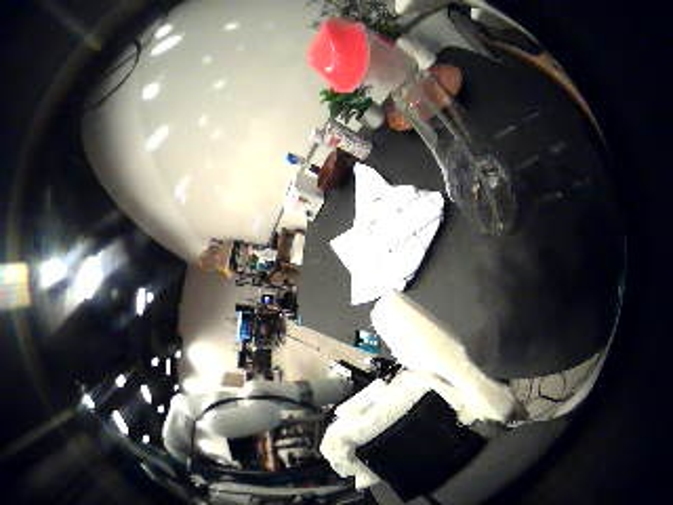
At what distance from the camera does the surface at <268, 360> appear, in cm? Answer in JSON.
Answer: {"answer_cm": 405.6}
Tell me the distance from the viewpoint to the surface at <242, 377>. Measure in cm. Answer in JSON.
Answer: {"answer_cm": 365.7}
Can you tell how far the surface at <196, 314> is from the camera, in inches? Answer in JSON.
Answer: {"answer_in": 158.3}
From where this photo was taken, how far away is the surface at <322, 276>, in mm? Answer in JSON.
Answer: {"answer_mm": 628}
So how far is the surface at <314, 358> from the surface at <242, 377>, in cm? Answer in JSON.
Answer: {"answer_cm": 381.6}
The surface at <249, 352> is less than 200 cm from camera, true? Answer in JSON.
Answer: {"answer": false}
